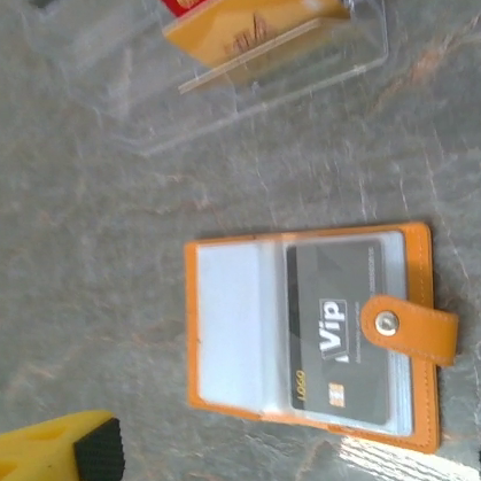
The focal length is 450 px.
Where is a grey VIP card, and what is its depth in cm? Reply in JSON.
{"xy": [339, 373], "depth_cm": 22.1}
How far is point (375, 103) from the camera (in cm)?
21.6
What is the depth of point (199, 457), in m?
0.300
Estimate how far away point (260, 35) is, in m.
0.223
